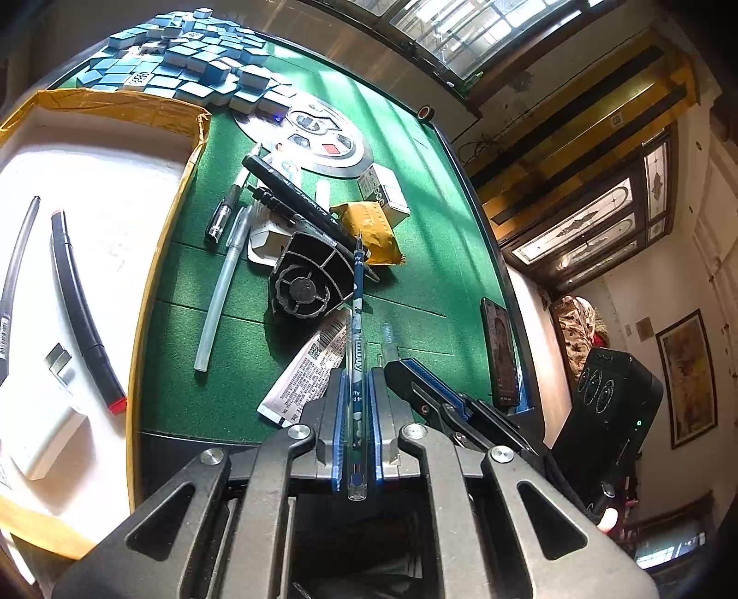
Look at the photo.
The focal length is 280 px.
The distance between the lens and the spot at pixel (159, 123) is 17 centimeters.
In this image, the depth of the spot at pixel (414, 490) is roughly 7 centimeters.
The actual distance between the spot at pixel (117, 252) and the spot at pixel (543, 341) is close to 338 centimeters.
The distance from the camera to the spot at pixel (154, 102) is 16 centimeters.
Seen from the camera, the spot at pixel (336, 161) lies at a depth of 34 centimeters.
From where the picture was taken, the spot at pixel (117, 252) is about 14 centimeters away.
